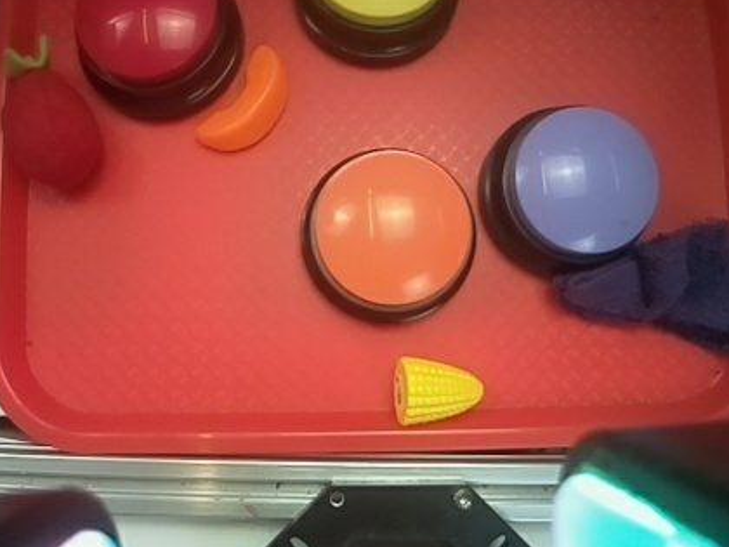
After spinning the image a full circle, would the red tray seen at 167,381 lie right or left of centre? -> Left.
If objects were handed over in order from the top of the image to the bottom, which of the plush red fruit seen at 52,129 or the red button seen at 155,21 would be handed over first? -> The red button.
If the hand sits mid-frame, which side of it, left or right, has more room to spare because of the red button seen at 155,21? -> Right.
For a narrow frame that holds only half the photo, left or right, which half should go in so the red button seen at 155,21 is excluded? -> Right.
